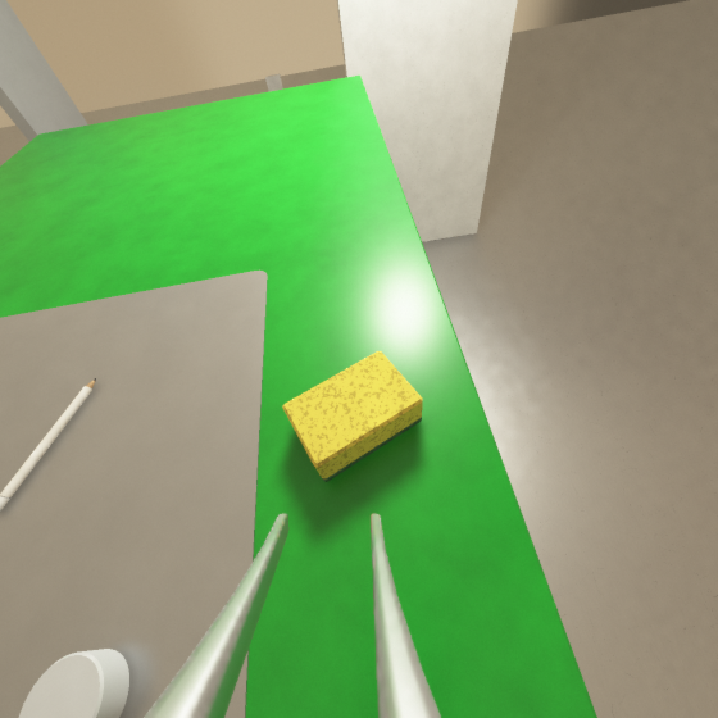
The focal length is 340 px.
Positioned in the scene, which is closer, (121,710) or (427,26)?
(121,710)

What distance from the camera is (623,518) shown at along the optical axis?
2.765ft

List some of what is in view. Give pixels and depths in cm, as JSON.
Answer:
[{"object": "cylinder", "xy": [81, 687], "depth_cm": 18.2}, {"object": "sponge", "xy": [354, 414], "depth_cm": 24.9}, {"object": "pen", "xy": [44, 445], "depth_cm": 29.8}]

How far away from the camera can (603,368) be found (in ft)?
3.596

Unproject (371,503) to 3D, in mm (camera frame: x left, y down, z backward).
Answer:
(-9, 104, -244)

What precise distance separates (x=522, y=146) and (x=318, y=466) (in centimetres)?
247.9

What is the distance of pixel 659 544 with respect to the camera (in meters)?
0.803

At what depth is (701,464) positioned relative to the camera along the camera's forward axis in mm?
894

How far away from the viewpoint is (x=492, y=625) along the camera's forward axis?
0.645 feet

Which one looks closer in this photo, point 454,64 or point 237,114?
point 237,114

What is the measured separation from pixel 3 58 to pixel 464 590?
170.5 cm

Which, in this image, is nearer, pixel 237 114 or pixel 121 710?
pixel 121 710

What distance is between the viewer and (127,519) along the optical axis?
0.256m

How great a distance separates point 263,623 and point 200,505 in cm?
9.3

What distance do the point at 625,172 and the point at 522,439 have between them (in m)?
1.676

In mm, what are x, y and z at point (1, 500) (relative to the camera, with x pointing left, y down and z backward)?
(285, 113, -271)

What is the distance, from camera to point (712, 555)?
2.554ft

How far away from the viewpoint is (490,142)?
1.287 metres
